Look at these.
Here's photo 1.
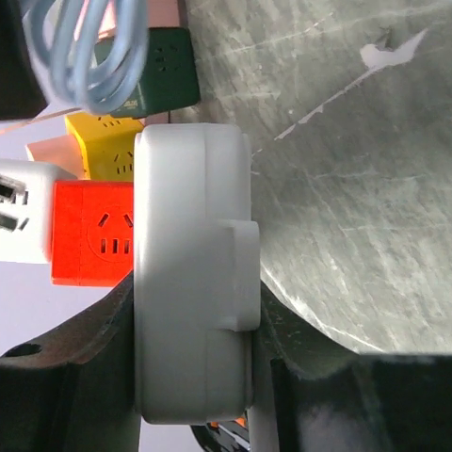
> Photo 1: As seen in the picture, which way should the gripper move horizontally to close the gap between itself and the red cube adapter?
left
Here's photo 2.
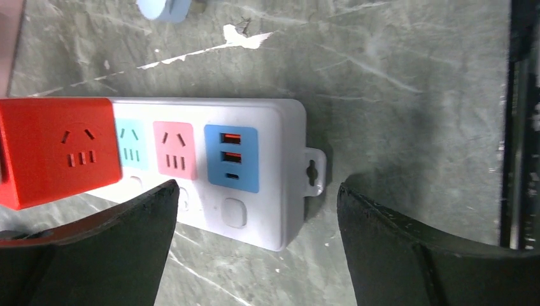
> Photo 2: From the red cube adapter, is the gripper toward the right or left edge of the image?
right
